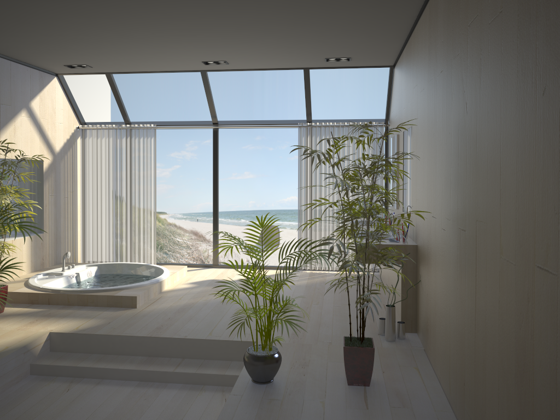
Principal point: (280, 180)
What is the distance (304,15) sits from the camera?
4.15 meters

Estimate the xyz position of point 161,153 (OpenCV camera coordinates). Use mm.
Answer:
(-4070, -947, 16639)

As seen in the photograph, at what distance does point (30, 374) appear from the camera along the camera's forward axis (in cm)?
397

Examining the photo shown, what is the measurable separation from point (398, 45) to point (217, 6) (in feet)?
7.01

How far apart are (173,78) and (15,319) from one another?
13112 mm

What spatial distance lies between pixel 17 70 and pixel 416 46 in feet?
15.3

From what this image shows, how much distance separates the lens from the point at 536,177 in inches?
65.4

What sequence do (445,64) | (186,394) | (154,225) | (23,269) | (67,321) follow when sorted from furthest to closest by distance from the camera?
(154,225) > (23,269) > (67,321) > (186,394) > (445,64)

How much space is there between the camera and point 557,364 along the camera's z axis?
149cm

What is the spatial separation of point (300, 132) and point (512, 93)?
4.98 meters

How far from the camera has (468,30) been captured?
8.37 ft

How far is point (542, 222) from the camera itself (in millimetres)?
1614

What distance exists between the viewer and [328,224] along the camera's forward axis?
6.79m

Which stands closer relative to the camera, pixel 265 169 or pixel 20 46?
pixel 20 46

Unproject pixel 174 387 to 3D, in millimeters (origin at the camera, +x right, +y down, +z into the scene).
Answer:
(-820, 1600, 3751)

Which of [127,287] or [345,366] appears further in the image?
[127,287]

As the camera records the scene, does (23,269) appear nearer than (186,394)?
No

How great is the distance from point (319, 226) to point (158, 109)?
11241mm

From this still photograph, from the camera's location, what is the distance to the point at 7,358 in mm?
3699

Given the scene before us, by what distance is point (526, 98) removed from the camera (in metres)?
1.75

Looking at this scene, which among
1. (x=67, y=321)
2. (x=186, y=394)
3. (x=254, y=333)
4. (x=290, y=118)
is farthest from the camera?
(x=290, y=118)

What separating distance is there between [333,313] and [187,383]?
65.2 inches

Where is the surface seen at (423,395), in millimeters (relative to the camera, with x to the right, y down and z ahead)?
(900, 1352, 3047)
